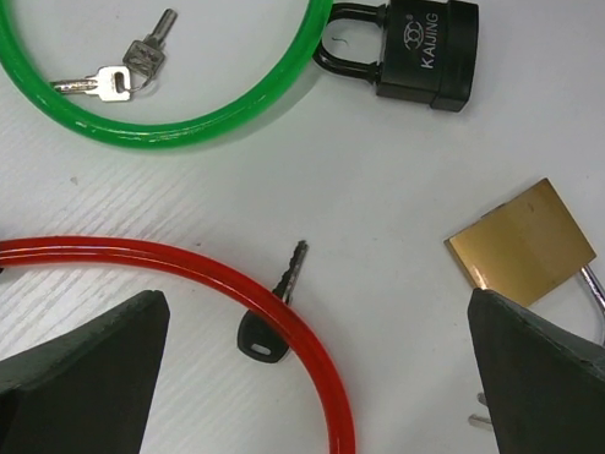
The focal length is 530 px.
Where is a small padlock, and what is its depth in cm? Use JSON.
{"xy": [421, 72], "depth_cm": 27.1}
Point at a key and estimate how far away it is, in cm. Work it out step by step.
Location: (107, 85)
Edge pixels: (52, 83), (130, 83)
Size in the image = 130 − 52 = 78 px
Actual size ≈ 3.9 cm
Distance = focal length × actual size / size in the image = 530 × 3.9 / 78 = 26.5 cm
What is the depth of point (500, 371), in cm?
12.5
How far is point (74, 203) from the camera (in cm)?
26.1
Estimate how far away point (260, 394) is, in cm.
25.9
